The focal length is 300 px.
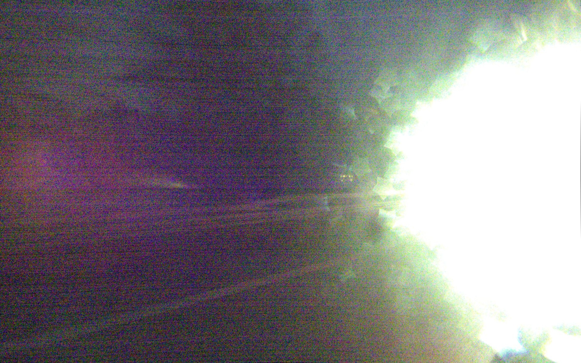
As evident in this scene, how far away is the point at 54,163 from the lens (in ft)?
30.2

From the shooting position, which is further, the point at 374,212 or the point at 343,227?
the point at 374,212

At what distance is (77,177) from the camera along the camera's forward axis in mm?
9537

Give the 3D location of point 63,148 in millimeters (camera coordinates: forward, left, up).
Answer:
(9323, 6922, 885)

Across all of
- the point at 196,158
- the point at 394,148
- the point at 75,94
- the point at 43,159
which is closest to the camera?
the point at 43,159

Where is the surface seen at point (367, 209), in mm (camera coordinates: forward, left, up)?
(11464, -3093, -1157)

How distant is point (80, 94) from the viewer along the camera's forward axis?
9493 millimetres

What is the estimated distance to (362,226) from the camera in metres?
10.3

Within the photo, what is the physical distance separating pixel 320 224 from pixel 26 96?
10494mm

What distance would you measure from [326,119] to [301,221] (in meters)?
15.6

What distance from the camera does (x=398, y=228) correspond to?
386 inches

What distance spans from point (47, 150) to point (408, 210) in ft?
45.3

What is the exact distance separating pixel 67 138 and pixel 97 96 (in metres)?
1.80

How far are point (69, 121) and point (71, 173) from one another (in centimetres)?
163

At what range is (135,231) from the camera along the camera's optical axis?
624cm

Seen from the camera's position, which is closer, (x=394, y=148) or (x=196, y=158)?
(x=196, y=158)

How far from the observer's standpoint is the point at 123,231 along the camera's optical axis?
618 cm

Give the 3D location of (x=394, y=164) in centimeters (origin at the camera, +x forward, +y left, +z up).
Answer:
(2803, -1003, 121)

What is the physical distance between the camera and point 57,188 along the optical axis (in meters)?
9.21

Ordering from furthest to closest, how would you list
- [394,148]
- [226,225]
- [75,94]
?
[394,148] > [75,94] > [226,225]

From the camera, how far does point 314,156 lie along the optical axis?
24.5 m

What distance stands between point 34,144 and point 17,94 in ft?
6.21
